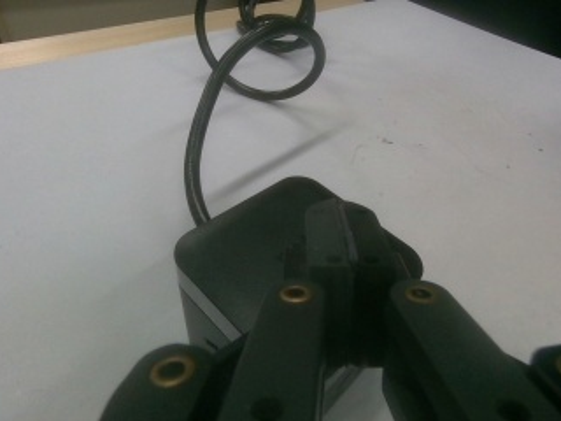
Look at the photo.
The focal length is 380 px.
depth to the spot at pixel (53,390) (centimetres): 14
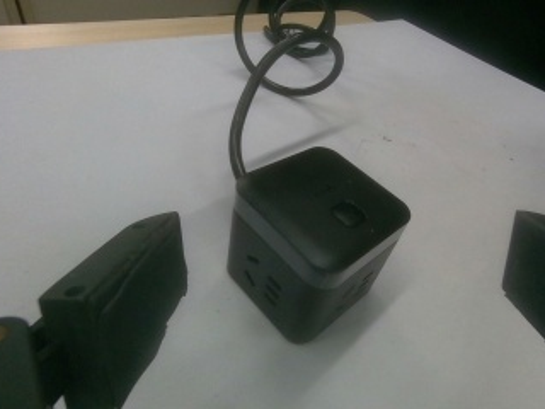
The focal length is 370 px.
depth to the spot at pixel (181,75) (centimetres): 32
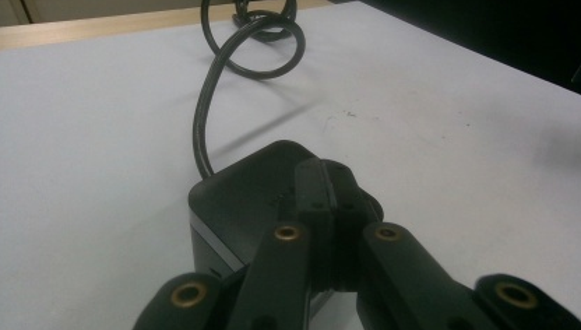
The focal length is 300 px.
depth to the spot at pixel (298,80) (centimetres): 30
